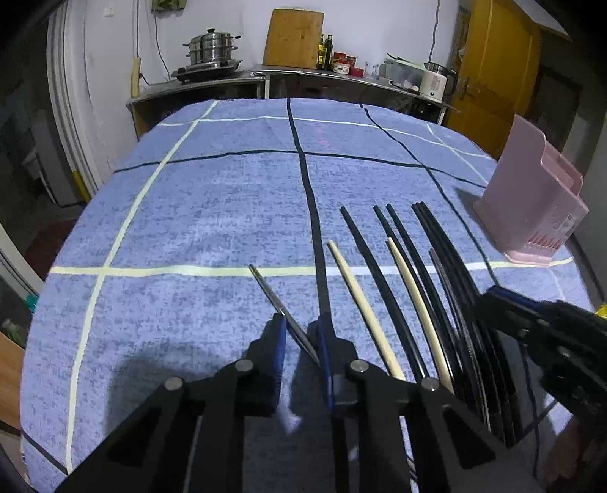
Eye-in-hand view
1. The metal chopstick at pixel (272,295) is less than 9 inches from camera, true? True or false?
true
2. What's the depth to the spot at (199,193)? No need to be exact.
7 inches.
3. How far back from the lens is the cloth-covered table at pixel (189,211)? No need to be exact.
7 inches.
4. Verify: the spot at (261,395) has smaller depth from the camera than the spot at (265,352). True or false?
true
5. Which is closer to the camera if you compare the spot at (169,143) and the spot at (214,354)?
The spot at (214,354), I think.
